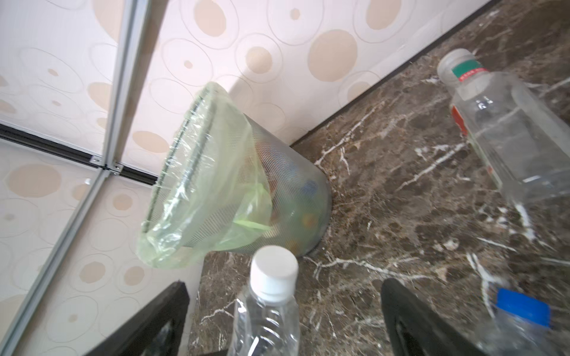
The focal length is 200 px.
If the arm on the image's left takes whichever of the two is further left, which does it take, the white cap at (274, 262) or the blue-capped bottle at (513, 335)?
The white cap

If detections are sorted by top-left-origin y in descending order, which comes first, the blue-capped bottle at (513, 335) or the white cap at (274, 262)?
The blue-capped bottle

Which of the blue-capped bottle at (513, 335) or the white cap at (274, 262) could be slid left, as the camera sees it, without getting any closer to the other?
The white cap

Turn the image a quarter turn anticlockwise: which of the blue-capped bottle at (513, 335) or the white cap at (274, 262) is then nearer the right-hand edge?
The blue-capped bottle

